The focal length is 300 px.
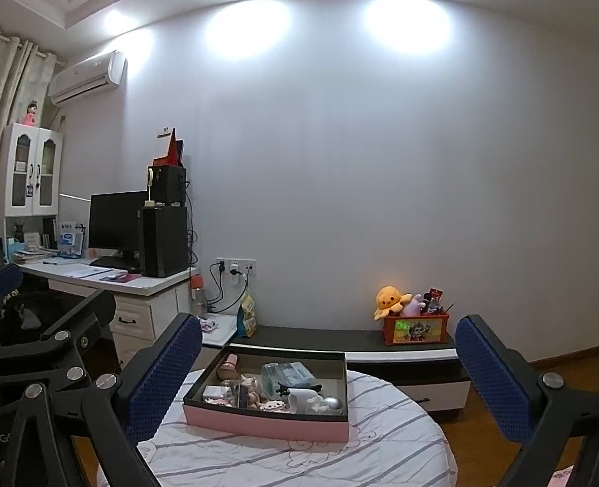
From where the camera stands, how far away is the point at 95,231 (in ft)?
5.507

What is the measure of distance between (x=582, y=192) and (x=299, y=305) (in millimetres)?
2045

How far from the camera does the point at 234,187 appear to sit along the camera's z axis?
1684mm

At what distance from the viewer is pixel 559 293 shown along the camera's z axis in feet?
4.753

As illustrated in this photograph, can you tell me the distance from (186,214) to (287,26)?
1332 millimetres

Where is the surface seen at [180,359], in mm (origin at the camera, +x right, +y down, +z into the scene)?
(-46, 44, 104)

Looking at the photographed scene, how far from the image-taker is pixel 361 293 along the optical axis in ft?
5.369

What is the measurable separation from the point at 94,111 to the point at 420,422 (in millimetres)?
2649

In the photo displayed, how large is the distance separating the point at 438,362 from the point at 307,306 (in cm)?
77.4

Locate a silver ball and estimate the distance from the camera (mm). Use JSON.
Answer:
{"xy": [333, 403], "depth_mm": 461}

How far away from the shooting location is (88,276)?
1.365 metres

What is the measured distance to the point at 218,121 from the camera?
1.673 m

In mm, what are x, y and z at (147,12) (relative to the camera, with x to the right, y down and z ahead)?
(-1186, -1676, 1558)

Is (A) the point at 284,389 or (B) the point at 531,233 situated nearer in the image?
(A) the point at 284,389

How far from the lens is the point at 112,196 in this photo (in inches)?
64.72

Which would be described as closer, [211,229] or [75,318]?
[75,318]

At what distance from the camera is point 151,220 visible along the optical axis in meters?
1.414

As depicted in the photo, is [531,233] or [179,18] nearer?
[531,233]
